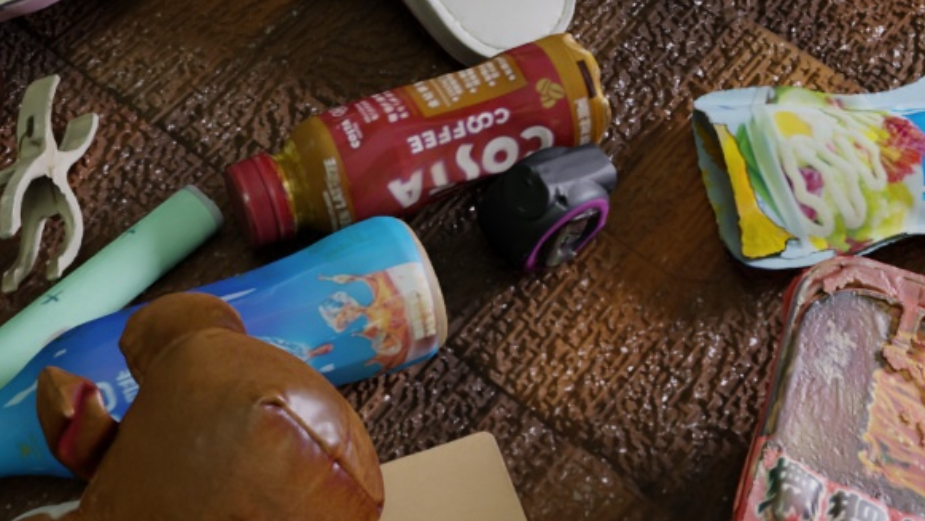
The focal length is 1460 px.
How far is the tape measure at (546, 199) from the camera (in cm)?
65.1
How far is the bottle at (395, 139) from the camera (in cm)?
66.8
